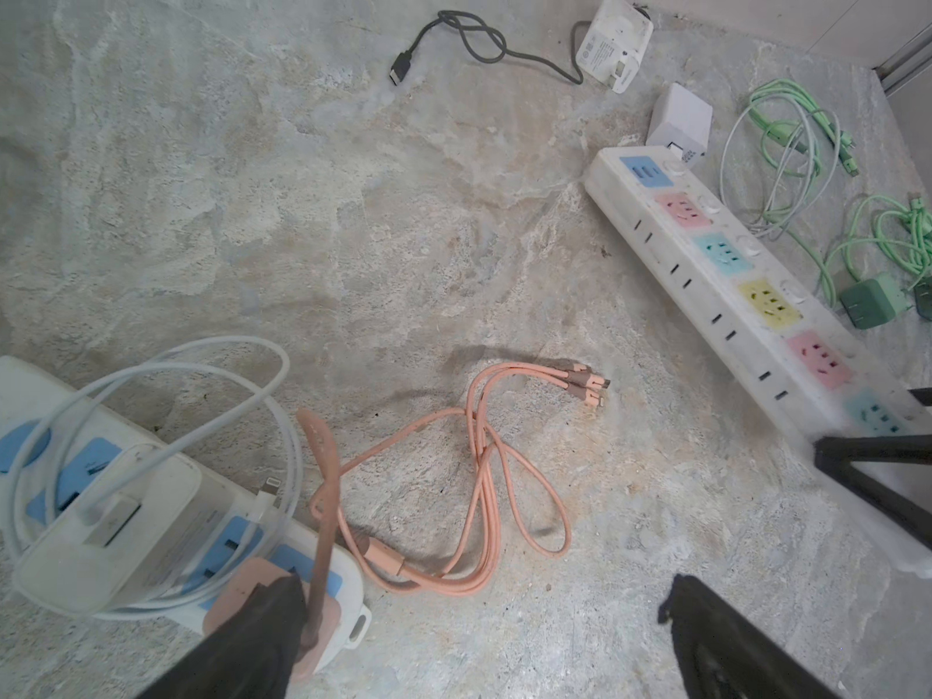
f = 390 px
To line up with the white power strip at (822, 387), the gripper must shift right.
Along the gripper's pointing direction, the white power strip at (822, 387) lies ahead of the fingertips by 13.0 cm.
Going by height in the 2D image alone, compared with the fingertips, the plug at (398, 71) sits higher.
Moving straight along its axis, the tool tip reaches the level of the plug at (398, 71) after 30.3 cm.
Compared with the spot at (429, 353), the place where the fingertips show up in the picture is lower.
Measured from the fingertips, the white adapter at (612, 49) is 41.7 cm away.
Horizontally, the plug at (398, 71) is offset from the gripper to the left.
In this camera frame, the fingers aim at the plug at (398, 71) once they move up.
